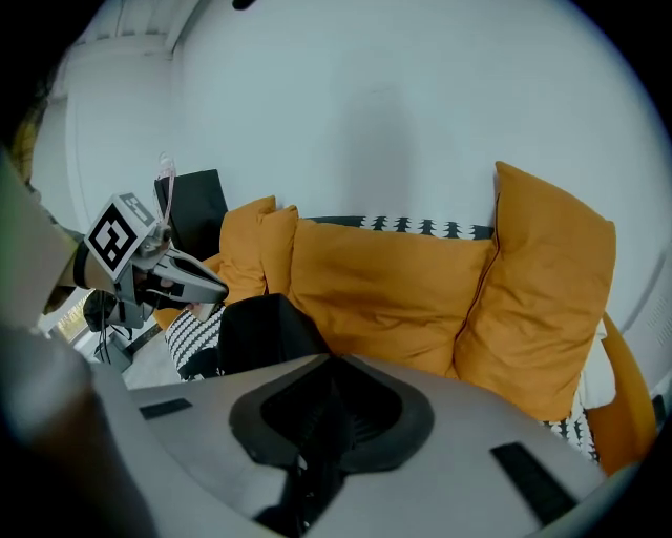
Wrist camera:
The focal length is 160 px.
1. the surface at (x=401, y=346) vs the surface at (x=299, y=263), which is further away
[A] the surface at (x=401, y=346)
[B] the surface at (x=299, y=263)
[B] the surface at (x=299, y=263)
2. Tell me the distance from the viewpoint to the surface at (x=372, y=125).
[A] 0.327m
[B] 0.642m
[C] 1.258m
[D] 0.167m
[A] 0.327m
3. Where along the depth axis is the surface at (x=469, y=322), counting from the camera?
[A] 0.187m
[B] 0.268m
[B] 0.268m
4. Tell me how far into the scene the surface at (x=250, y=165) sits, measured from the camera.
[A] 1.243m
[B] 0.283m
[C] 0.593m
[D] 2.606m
[C] 0.593m
